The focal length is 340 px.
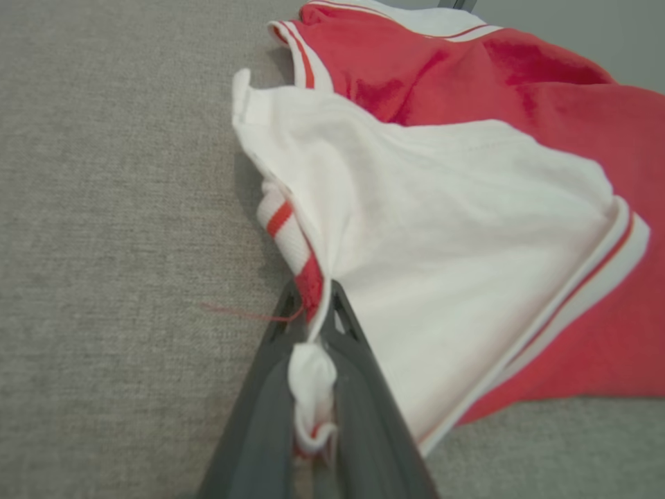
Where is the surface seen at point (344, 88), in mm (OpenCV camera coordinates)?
(6, -75, 160)

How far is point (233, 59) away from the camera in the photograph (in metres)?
0.18

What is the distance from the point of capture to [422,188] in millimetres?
113

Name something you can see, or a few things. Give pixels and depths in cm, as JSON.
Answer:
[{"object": "bunched white cloth", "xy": [468, 243], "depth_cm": 11.3}]

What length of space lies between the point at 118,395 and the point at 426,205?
0.10m

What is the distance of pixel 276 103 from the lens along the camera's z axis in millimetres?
118

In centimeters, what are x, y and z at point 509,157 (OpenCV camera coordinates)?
(6.8, -3.5, 13.2)

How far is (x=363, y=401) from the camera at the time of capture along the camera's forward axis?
0.208 ft

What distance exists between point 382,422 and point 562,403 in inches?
3.59

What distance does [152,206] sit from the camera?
114 mm

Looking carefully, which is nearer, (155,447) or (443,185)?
(155,447)

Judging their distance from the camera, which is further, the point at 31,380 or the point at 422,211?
the point at 422,211

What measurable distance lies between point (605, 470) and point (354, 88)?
17.7 centimetres

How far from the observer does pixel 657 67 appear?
70.4cm

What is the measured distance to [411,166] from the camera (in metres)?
0.12

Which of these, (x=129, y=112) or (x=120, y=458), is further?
(x=129, y=112)

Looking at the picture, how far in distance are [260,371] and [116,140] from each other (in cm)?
11.1

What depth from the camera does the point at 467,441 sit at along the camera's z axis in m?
0.10
